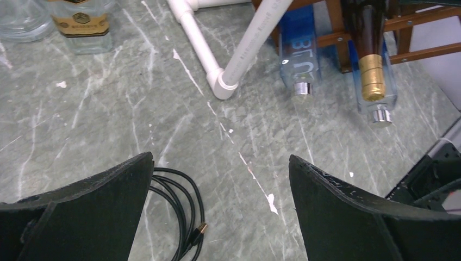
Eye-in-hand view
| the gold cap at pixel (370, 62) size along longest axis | 6.8 centimetres |
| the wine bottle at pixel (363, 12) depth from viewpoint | 35.7 centimetres |
